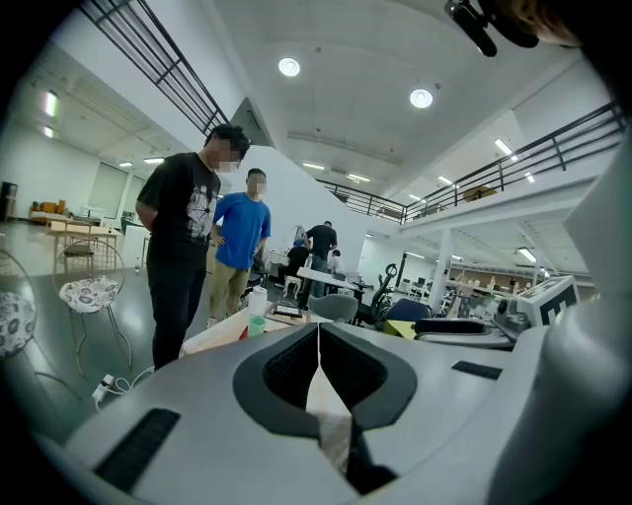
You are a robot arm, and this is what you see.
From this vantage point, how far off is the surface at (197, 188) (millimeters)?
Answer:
555 mm
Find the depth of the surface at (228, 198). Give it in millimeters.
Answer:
1128 mm
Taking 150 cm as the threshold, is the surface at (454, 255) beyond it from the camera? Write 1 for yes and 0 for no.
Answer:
1
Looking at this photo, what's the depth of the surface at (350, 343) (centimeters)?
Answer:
7.0 cm
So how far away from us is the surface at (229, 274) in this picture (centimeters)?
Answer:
127.3 cm
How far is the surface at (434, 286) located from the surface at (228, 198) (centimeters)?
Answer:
398.4 cm
